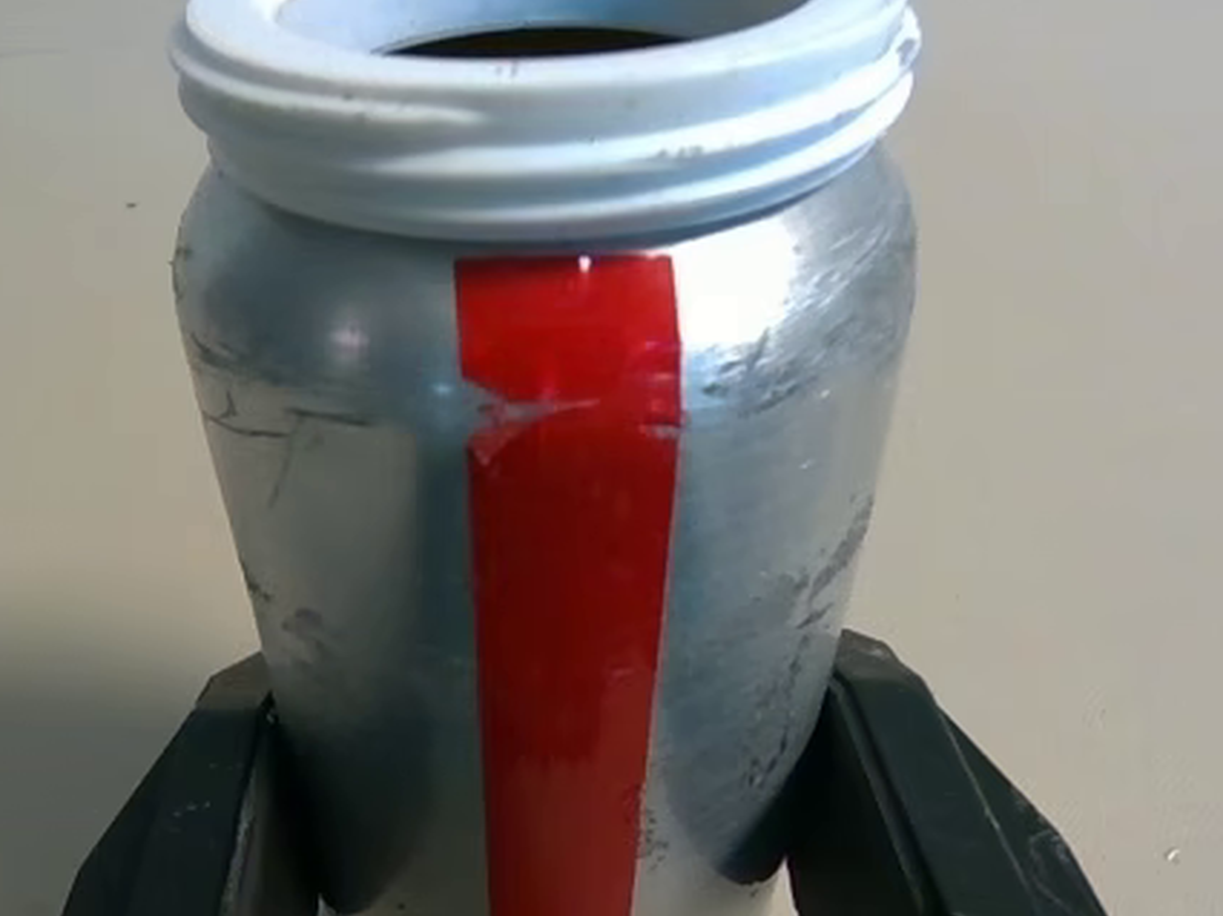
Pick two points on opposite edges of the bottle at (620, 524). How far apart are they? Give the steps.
True span ≈ 4.6 cm
Endpoints: (233, 524), (868, 524)
Apparent span = 868 − 233 = 635 px
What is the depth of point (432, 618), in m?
0.076
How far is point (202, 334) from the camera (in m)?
0.075
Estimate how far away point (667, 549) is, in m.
0.071
